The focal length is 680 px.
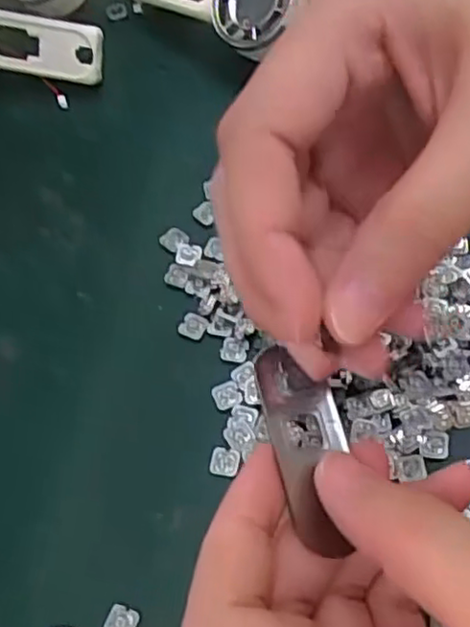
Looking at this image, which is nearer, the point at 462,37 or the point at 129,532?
the point at 462,37

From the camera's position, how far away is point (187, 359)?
0.870 feet

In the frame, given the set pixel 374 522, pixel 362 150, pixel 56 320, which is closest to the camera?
pixel 374 522

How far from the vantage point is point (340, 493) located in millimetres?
141

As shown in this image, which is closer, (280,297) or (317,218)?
(280,297)

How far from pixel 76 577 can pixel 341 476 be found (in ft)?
0.416

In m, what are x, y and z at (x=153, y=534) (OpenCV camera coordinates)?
(-0.028, 0.078, 0.233)

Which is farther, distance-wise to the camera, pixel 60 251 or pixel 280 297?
pixel 60 251

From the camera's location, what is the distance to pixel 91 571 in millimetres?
228

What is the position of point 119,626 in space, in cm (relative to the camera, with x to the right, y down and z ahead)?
(-3.8, 10.4, 21.7)

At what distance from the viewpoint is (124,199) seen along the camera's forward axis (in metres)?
0.306

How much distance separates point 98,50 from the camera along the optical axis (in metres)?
0.330

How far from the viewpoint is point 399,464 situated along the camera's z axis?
0.234m

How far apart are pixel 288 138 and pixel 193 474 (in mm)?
139

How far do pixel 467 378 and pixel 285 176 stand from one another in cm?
13.6

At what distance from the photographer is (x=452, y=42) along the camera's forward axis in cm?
14.4

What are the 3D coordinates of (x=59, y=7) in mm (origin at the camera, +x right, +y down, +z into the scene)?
(-83, -145, 352)

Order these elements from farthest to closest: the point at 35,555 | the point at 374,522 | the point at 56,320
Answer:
the point at 56,320 > the point at 35,555 > the point at 374,522

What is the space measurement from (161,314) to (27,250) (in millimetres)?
70

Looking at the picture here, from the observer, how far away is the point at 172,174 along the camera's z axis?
310 millimetres

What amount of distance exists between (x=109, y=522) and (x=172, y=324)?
81mm

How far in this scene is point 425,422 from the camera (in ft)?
0.783
